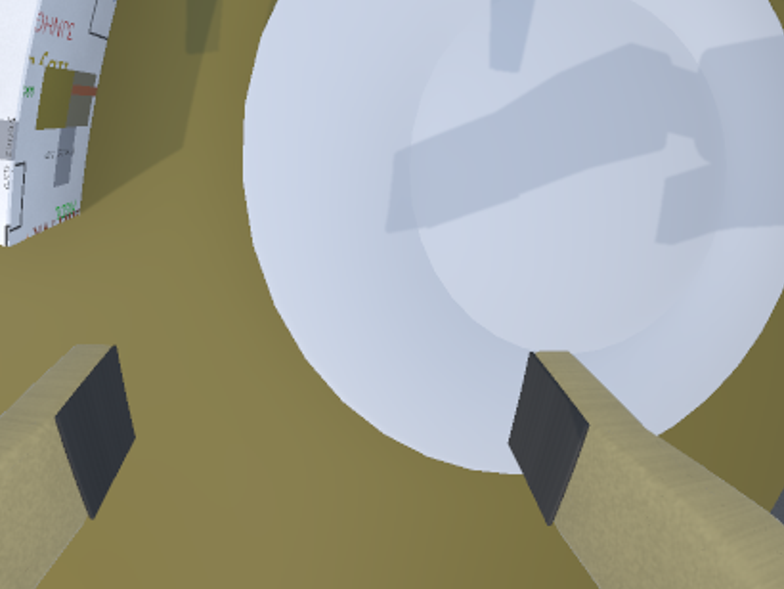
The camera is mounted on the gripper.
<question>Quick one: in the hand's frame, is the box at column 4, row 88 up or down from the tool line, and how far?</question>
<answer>Estimate: 71 mm up.</answer>
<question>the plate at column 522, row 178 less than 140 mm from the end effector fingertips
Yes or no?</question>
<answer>Yes</answer>
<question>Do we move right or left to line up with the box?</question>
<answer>Hmm, left.</answer>
